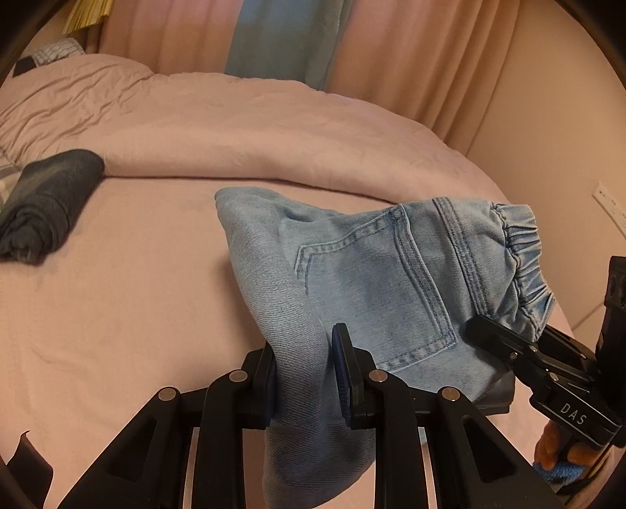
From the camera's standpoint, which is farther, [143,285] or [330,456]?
[143,285]

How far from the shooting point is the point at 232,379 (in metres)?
0.076

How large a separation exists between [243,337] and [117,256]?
0.192m

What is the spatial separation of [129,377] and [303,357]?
6.85 inches

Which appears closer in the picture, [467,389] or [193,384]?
[467,389]

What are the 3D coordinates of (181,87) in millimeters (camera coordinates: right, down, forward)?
(-454, -624, 576)

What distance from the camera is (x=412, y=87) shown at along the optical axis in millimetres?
880

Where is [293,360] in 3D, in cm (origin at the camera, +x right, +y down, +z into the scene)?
(-0.8, 3.9, 9.7)

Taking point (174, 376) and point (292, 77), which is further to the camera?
point (292, 77)

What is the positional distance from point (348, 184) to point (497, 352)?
14.81 inches

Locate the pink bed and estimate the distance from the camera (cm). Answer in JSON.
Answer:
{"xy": [117, 333], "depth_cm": 17.1}

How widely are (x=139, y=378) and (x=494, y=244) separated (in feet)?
0.983

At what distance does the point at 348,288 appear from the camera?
0.154 meters

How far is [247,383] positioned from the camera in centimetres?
7.5

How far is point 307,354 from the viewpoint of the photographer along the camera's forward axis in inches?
4.02

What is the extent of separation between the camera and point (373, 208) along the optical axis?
0.433 meters

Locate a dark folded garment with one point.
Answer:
[42, 204]

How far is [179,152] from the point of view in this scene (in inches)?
12.96

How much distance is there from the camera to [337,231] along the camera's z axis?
0.164m
